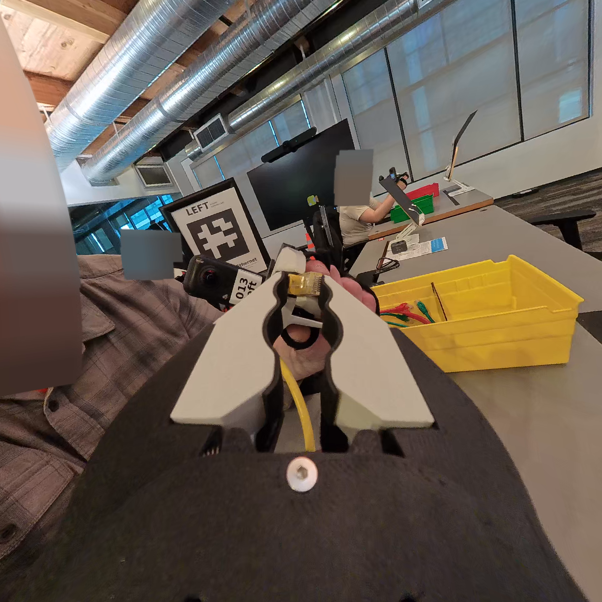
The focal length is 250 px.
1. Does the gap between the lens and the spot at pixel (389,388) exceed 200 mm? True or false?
False
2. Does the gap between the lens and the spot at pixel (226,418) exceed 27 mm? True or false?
True
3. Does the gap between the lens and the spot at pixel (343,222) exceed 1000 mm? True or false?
True
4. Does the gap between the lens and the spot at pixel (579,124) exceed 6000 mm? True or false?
False
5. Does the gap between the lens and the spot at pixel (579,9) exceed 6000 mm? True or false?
False
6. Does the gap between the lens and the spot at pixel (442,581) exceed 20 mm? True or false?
True
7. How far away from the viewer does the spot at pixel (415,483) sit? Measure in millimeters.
49 mm
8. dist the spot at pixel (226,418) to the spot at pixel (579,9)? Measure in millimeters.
5848 mm
